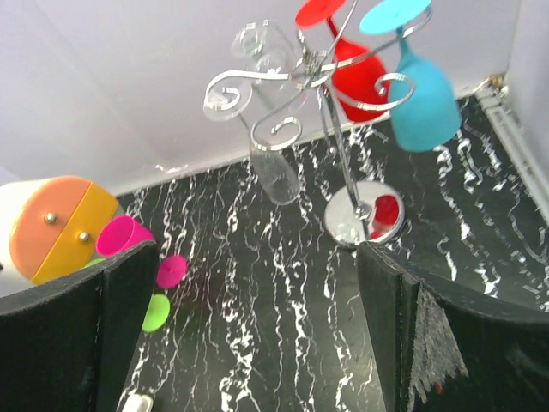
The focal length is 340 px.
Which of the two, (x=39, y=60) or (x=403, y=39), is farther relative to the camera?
(x=39, y=60)

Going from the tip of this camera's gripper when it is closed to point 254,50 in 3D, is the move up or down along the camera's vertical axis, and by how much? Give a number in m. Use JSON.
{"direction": "up", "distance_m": 0.214}

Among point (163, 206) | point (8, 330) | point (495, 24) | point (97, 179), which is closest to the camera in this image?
point (8, 330)

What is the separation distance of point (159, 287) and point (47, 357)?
668mm

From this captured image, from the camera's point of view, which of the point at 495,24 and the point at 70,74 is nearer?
the point at 495,24

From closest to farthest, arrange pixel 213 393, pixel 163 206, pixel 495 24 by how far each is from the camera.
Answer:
pixel 213 393 → pixel 495 24 → pixel 163 206

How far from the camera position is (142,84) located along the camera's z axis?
702 mm

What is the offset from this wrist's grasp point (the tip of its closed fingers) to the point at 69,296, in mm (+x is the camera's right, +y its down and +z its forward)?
(-43, 5, -67)

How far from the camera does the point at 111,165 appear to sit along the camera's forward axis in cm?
88.9

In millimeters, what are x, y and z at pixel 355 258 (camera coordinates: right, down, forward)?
(138, 85, 579)

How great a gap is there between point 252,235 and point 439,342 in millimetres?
616

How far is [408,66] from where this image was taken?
383mm

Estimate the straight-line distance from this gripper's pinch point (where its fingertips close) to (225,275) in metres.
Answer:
0.531

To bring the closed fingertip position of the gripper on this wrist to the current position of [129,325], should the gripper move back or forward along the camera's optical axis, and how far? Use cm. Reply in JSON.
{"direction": "back", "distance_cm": 3.2}

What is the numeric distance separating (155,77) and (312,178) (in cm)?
38.4

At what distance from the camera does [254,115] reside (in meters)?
0.760

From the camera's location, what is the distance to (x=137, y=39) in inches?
24.67

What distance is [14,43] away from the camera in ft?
2.064

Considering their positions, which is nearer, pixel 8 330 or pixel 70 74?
pixel 8 330

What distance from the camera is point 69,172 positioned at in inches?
35.93

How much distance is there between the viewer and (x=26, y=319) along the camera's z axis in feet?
0.219

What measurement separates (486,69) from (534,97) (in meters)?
0.137

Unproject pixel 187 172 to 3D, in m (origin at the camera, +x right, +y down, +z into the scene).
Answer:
(-0.229, -0.097, 0.881)

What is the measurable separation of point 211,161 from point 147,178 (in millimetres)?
194

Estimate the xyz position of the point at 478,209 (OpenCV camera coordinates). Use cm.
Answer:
(33.1, 0.1, 54.5)

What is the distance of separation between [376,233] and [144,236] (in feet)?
1.338

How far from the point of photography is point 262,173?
48.8cm
